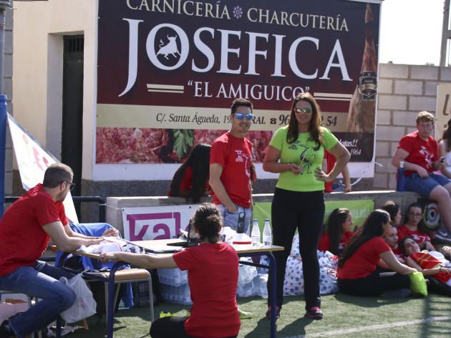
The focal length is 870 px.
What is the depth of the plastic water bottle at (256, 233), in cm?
742.2
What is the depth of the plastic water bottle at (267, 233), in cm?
755.9
